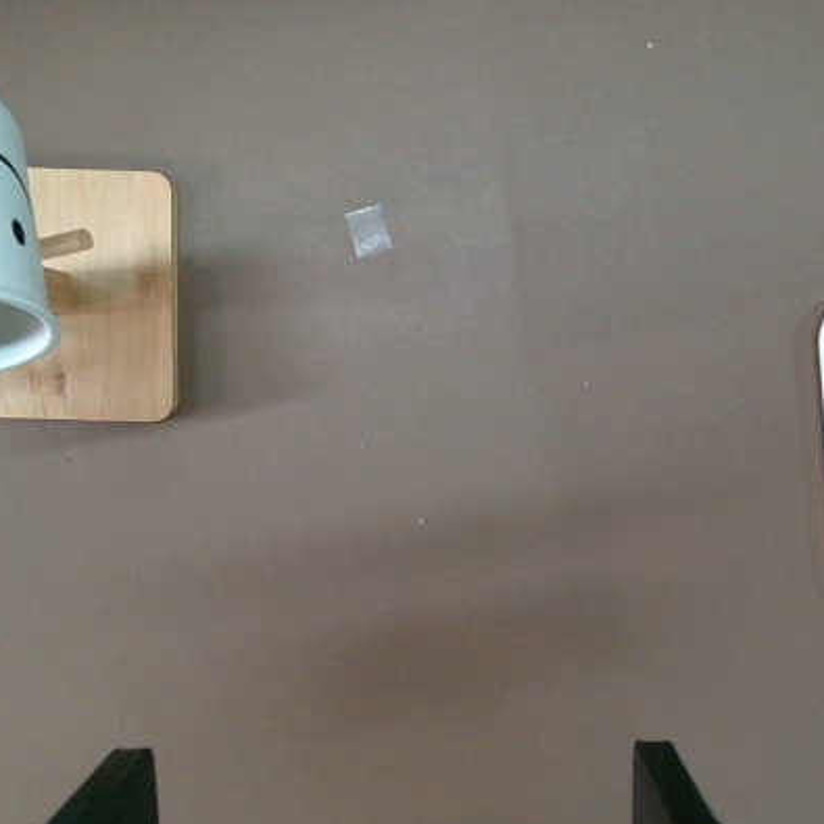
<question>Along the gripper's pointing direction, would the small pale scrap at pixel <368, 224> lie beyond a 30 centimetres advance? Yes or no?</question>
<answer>Yes</answer>
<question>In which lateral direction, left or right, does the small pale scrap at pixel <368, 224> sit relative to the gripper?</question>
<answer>Left</answer>
